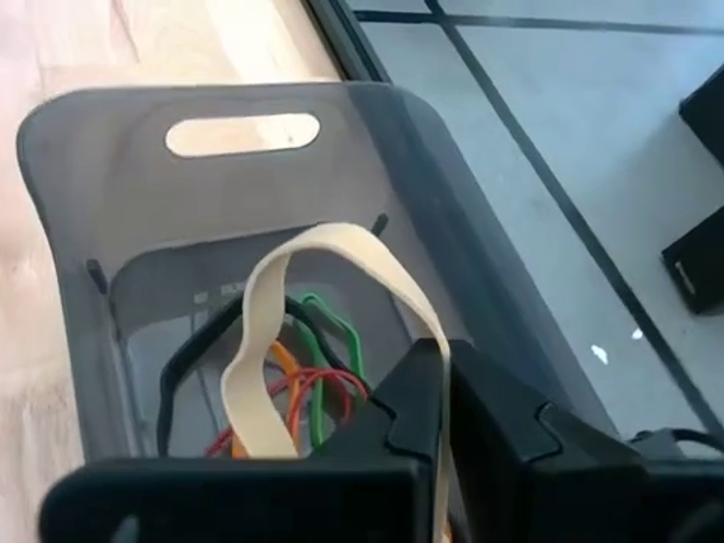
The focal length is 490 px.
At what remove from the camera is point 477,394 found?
7.7 cm

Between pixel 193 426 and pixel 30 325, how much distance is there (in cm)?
7.3

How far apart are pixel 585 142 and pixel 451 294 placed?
5.998 ft

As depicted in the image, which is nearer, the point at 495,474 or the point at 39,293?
the point at 495,474

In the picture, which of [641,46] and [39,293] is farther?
[641,46]

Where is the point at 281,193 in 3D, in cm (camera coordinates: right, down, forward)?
(-3.5, -3.4, 21.6)

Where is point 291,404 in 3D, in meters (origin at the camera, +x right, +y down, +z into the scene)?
(-0.025, 0.049, 0.181)

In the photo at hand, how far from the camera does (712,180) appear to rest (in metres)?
1.898

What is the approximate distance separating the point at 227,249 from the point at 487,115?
168.1cm

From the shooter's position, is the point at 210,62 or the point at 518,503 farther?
the point at 210,62

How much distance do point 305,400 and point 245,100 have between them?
11.1cm

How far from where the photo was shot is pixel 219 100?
0.170 meters

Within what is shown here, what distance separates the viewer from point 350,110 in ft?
0.634

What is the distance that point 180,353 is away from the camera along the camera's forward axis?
7.65 inches

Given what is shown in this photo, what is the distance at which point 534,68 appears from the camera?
196.6cm

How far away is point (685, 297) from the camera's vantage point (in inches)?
59.01

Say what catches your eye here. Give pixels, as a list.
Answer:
- tan rubber band [314,287]

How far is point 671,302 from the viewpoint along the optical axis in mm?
1491
